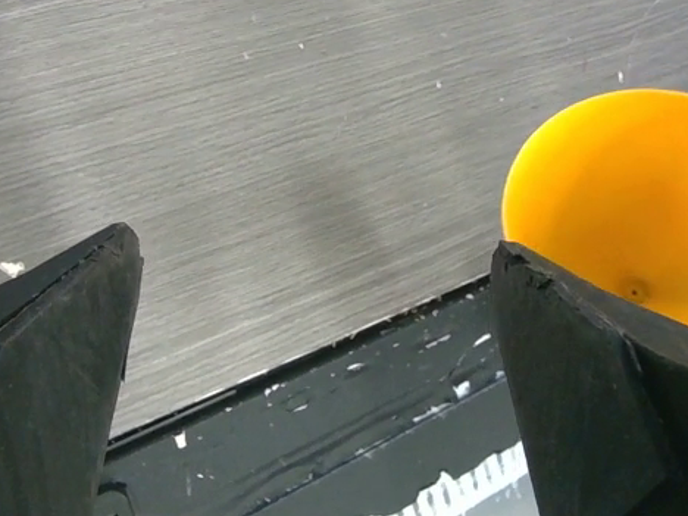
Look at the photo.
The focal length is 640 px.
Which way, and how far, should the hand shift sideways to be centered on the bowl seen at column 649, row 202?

Right: 4.6 in.

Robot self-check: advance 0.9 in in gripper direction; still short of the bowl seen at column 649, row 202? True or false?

True.

